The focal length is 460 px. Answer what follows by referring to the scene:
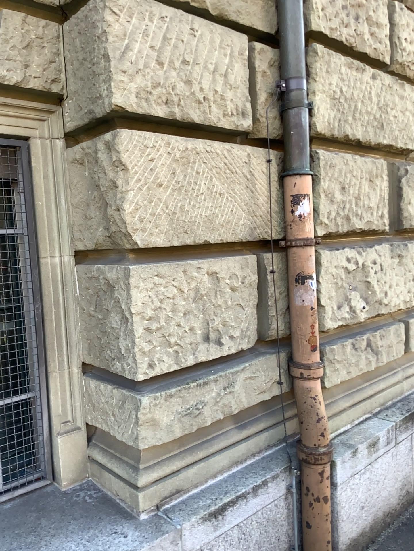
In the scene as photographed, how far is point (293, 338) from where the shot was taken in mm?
2262

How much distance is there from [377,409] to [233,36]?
2132 mm

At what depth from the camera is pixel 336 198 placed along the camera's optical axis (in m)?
2.38

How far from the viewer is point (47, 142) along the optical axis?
1.96 meters

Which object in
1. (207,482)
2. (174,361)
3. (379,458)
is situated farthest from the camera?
(379,458)

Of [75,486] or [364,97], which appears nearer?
[75,486]

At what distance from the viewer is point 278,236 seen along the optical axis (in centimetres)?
230

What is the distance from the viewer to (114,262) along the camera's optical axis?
6.00 ft

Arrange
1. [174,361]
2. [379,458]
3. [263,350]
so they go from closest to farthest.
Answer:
[174,361] < [263,350] < [379,458]

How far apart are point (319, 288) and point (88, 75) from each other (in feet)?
4.72

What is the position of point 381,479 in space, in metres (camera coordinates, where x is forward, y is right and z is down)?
(2.51, 0.97, 1.16)

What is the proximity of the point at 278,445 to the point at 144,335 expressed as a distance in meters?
1.00

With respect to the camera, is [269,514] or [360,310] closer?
[269,514]

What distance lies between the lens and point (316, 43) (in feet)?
7.49

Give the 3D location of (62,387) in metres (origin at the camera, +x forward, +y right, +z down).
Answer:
(2.03, -0.64, 0.53)

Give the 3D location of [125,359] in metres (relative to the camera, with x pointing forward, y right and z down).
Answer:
(1.79, -0.32, 0.35)

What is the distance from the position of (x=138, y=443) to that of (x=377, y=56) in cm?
251

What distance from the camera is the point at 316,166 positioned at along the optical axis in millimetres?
2303

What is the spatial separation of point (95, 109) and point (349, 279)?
155cm

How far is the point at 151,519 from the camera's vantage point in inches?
69.7

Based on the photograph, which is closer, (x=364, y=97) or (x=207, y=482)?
(x=207, y=482)

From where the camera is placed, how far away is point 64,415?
2.04m

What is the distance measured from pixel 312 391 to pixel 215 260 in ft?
2.63
